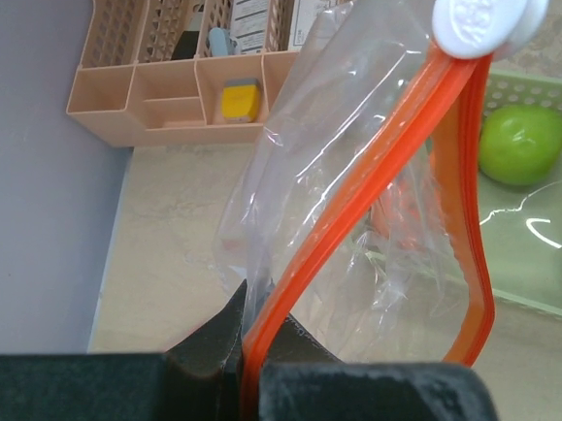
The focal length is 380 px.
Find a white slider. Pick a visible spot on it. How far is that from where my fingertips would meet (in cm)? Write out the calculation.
Where the fingertips would meet: at (258, 285), depth ≈ 14.8 cm
White slider: at (488, 15), depth ≈ 5.8 cm
Ahead = object depth - fingertip depth = 5.8 - 14.8 = -9.0 cm
Right of the fingertips ≈ 4.1 cm
Down from the fingertips ≈ -5.7 cm
Total distance = √(ahead² + right² + down²) = √((-9.0)² + 4.1² + (-5.7)²) = 11.4 cm
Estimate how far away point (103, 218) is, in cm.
52.5
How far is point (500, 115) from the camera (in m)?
0.358
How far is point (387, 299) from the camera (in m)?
0.397
